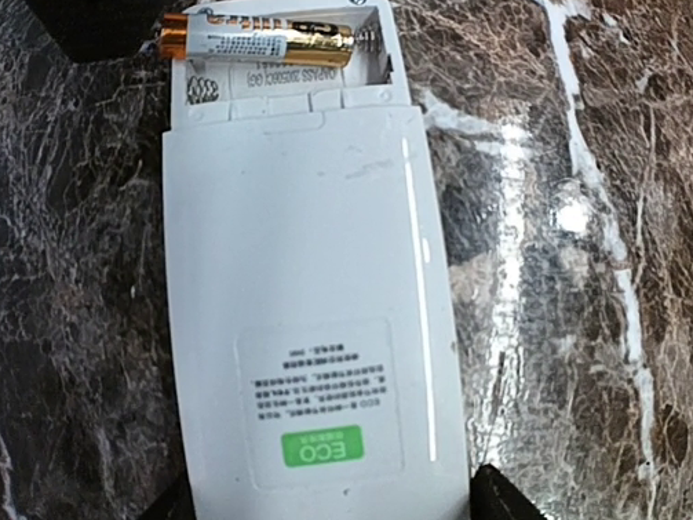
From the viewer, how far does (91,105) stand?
107 millimetres

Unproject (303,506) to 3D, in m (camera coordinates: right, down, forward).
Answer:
(-0.008, 0.046, 0.081)

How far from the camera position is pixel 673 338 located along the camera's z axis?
107 mm

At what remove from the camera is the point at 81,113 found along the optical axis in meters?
0.11

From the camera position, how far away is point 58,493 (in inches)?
3.69

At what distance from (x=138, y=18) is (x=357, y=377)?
8.0 cm

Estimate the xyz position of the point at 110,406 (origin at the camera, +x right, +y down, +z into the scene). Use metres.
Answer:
(-0.055, 0.035, 0.098)

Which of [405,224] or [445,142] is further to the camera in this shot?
[445,142]

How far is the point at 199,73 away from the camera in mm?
96

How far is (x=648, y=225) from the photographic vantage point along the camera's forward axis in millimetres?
111

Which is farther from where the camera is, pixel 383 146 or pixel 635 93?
pixel 635 93

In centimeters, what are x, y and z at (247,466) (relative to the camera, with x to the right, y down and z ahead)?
(-1.8, 3.9, 8.1)

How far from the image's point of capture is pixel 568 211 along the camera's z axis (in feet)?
0.36

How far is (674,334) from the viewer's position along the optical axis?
0.353ft

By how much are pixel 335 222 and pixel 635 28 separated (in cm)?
12.0

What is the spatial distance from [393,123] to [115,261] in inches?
2.77

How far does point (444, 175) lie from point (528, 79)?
0.04m

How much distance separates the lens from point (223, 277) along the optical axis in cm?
8.6

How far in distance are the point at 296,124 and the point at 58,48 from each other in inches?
3.21

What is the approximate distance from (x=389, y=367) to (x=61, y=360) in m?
0.08
